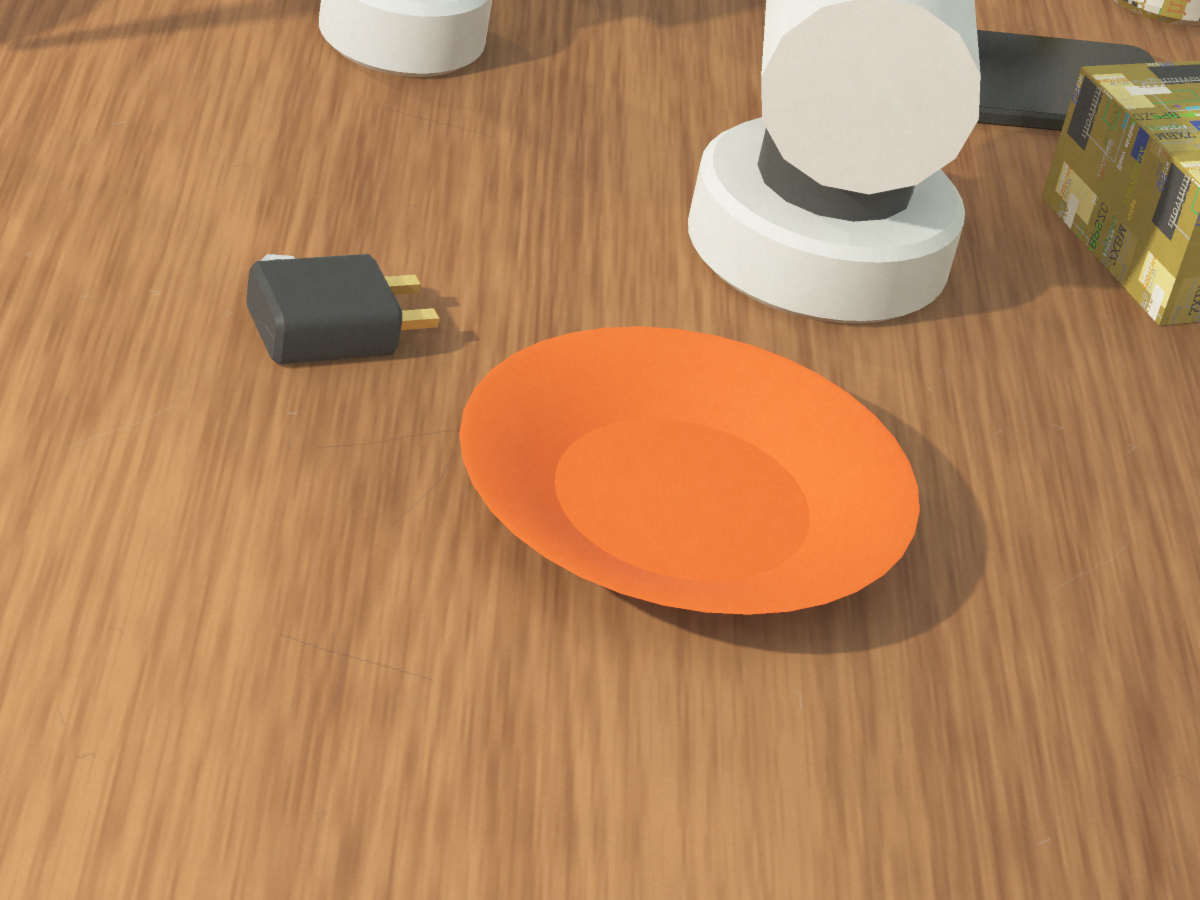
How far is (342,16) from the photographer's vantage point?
1.091m

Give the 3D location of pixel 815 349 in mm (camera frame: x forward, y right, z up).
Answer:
(985, 82, 38)

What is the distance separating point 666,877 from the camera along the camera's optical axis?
2.461ft

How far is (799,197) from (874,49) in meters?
0.078

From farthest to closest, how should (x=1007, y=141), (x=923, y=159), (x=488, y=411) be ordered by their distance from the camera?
(x=1007, y=141) → (x=923, y=159) → (x=488, y=411)

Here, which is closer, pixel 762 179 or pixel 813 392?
pixel 813 392

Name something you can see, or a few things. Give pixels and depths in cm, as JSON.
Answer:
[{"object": "plate", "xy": [689, 470], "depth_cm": 90.3}]

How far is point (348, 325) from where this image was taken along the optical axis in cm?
91.6

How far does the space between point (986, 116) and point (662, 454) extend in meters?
0.320

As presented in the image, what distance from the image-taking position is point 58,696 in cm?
76.8

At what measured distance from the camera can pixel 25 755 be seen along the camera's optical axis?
0.747 meters

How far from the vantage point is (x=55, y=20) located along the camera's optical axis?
3.574 ft

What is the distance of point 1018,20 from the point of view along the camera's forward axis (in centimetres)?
124.3

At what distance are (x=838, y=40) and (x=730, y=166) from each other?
0.093 m

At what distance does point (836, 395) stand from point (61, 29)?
14.97 inches

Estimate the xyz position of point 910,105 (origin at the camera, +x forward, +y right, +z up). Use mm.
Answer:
(950, 114, 126)

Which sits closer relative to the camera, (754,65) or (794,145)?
(794,145)

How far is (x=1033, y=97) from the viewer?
1163 mm
